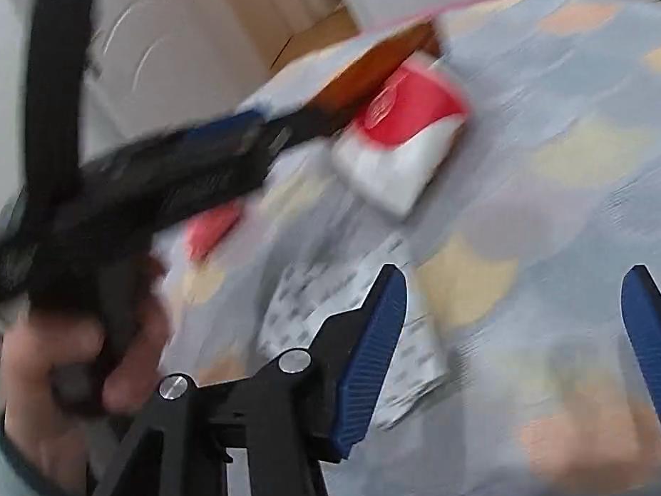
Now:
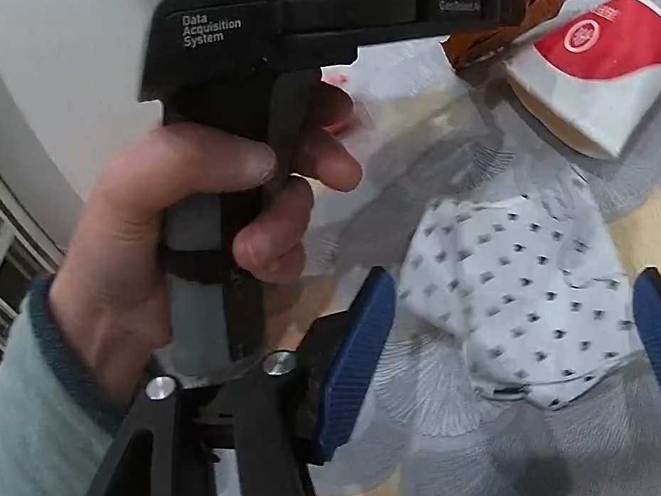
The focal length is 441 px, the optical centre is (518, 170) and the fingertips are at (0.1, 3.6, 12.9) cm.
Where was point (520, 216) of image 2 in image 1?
[356, 277]
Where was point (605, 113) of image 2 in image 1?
[394, 177]
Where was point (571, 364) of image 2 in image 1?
[393, 392]
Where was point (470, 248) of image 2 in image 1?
[314, 310]
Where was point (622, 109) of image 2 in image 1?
[407, 171]
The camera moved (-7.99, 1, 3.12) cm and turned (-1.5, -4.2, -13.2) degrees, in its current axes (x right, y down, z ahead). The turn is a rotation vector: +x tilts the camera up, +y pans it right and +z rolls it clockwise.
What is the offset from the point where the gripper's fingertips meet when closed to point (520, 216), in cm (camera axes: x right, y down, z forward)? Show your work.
Match in image 1: (356, 277)
Lens distortion: too large to triangulate
Depth by eye ~ 18.1 cm
Right of the camera = (x - centre x) * depth / focal length = (520 - 518) * 18.1 / 441 = 0.1 cm
Down from the camera = (y - centre y) * depth / focal length = (216 - 170) * 18.1 / 441 = 1.9 cm
Offset = (right, down, depth) - fingertips = (0.1, 1.9, 18.1) - (0.1, 3.6, 12.9) = (0.0, -1.7, 5.2) cm
Between the fingers? no
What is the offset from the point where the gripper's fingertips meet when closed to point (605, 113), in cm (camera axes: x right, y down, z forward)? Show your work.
Match in image 1: (394, 177)
Lens distortion: small
With the camera's turn undone = (394, 177) rotated by (1.5, 4.2, 13.2) degrees = (431, 141)
Disparity in x = 431 - 605 = -174 px
Pixels from centre = 431 - 518 = -87 px
Depth = (focal length * move right - pixels from centre * move ahead) / disparity = (441 * (-7.99) - (-87) * 3.12) / (-174) = (-3523.59 - (-271.44)) / (-174) = -3252.15 / (-174) = 18.7 cm
Right of the camera = (x - centre x) * depth / focal length = (605 - 518) * 18.7 / 441 = 3.7 cm
Down from the camera = (y - centre y) * depth / focal length = (113 - 170) * 18.7 / 441 = -2.4 cm
Offset = (right, down, depth) - fingertips = (3.7, -2.4, 18.7) - (0.1, 3.6, 12.9) = (3.6, -6.0, 5.8) cm
Between the fingers? no
